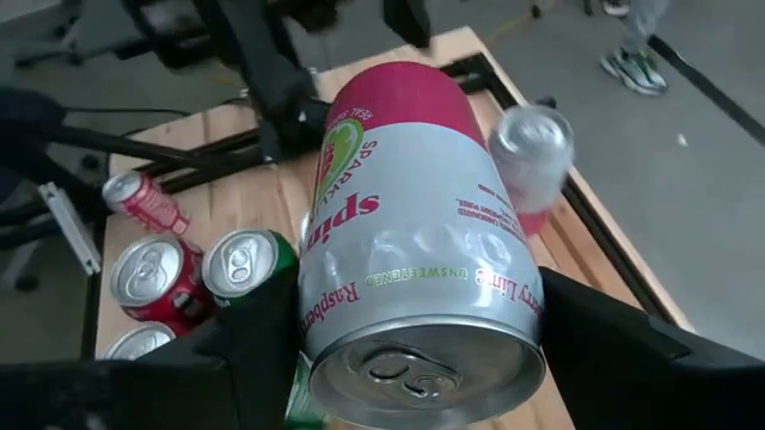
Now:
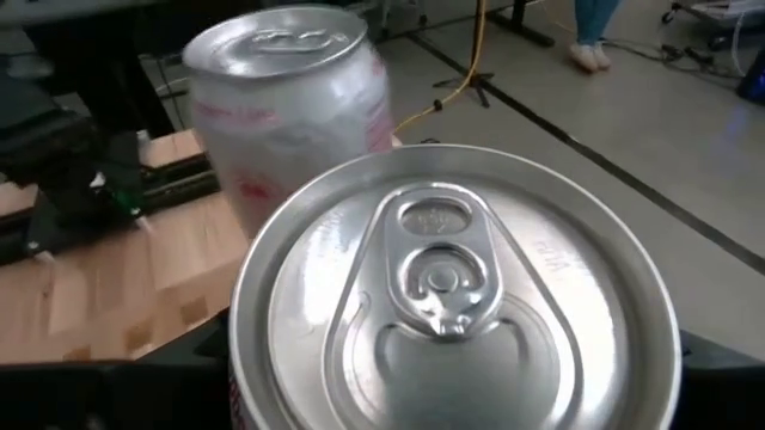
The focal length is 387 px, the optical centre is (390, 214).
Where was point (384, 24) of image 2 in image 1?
out of view
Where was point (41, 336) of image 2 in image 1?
[286, 222]
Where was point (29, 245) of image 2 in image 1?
[266, 158]
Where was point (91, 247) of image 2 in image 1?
[298, 162]
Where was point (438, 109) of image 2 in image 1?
[536, 16]
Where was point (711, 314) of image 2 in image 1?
out of view
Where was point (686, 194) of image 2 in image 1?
out of view
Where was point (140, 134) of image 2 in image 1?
[312, 70]
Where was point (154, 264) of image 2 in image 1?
hidden
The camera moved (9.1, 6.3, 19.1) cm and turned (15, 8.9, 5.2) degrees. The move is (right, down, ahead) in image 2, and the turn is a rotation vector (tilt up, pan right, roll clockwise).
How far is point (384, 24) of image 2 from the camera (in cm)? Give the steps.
Match in image 1: out of view, so can't triangulate
Depth ≈ 299.3 cm
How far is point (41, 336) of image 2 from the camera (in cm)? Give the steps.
Match in image 1: (286, 222)
Lens distortion: small
With the camera's turn undone = (286, 222) rotated by (-15, -8.9, -5.2) degrees = (218, 344)
Disparity in x = 218 − 41 = 177 px
Pixels from centre = 218 − 390 = -172 px
Depth = (focal length × move right − pixels from centre × move ahead) ÷ disparity = (387 × 9.1 − (-172) × 19.1) ÷ 177 = (3521.7 − (-3285.2)) ÷ 177 = 6806.9 ÷ 177 = 38.5 cm
